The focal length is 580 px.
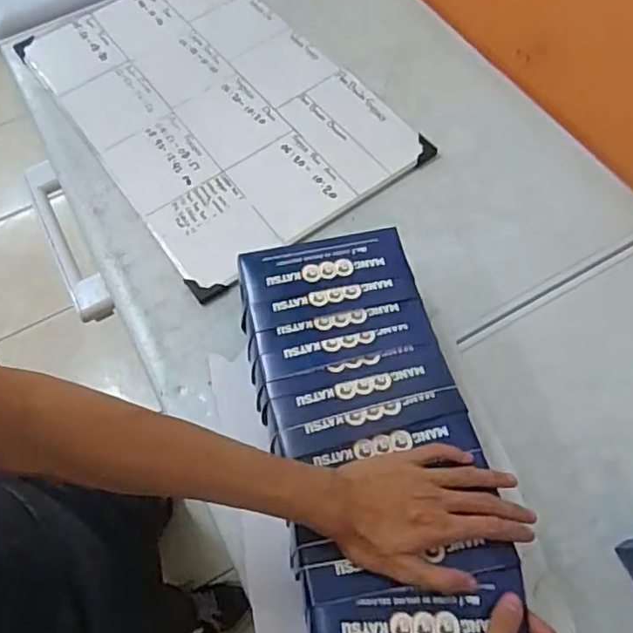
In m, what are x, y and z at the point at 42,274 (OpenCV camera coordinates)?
(-0.834, -0.138, 1.663)

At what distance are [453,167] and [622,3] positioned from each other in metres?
0.444

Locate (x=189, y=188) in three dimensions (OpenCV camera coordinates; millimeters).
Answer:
(-179, -181, 768)

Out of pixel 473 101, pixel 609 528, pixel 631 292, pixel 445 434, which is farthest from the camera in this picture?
pixel 473 101

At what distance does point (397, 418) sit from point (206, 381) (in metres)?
0.236

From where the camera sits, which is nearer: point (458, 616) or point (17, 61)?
point (458, 616)

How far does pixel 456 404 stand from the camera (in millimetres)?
563

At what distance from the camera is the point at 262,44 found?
2.868ft

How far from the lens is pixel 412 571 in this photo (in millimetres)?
491

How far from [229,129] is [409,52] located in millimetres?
318

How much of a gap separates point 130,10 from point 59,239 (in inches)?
16.56

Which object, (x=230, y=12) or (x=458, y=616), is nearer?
(x=458, y=616)

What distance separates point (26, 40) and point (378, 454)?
2.725 ft

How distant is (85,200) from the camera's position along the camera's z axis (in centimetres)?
76.5

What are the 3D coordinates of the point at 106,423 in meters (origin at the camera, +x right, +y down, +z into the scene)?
(-0.138, 0.066, 0.375)

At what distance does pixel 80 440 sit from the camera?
1.195ft

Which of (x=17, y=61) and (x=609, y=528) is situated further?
(x=17, y=61)

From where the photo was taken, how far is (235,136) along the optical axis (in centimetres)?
80.4

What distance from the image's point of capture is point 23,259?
1655 mm

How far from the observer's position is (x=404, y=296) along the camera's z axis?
1.966 ft

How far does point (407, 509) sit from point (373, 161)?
1.539 ft

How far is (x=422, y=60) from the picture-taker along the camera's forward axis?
87.5 cm

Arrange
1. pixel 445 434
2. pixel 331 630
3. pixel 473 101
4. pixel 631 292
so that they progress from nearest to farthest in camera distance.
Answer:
pixel 331 630 < pixel 445 434 < pixel 631 292 < pixel 473 101
